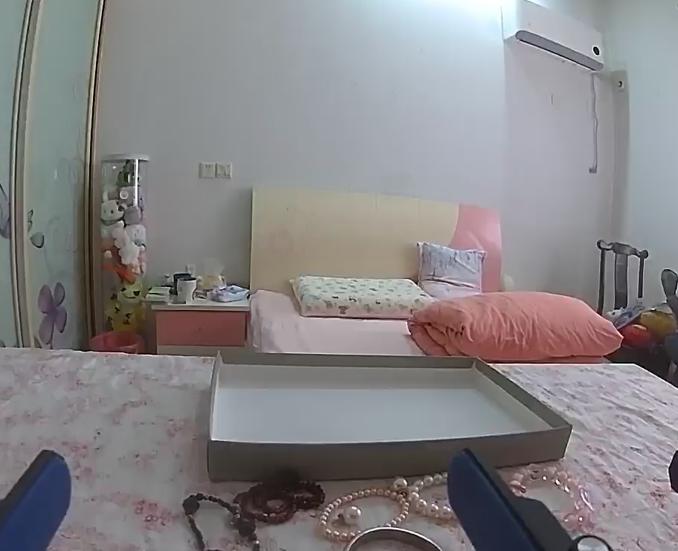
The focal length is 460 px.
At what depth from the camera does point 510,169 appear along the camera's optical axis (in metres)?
2.74

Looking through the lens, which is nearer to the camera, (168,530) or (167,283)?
(168,530)

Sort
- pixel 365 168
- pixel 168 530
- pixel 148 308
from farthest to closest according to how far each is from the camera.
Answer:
pixel 365 168 → pixel 148 308 → pixel 168 530

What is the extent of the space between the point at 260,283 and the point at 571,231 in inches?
85.23

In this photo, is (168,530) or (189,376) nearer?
(168,530)

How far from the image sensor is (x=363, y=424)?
418mm

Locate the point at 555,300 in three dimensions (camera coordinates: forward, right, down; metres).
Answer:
(1.573, 0.815, 0.072)

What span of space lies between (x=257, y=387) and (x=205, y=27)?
7.788 ft

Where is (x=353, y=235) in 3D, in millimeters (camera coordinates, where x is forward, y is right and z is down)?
(2480, 81, -218)

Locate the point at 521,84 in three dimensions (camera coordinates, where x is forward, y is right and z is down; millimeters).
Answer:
(2689, 1247, -1277)

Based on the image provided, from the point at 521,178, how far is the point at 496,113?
17.43 inches

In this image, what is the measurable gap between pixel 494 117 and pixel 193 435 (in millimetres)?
2810

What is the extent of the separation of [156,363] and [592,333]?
146.3cm

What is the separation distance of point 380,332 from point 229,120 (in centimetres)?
137.0

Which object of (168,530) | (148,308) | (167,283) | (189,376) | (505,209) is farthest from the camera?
(505,209)

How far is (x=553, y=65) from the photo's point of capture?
8.964ft

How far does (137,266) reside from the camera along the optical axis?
2.13m

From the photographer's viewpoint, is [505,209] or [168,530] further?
[505,209]

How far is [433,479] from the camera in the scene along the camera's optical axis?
12.76 inches

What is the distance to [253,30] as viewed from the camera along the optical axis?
89.28 inches

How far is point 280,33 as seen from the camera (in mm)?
2305

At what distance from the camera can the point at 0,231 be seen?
4.046 ft

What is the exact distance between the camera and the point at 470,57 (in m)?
2.58
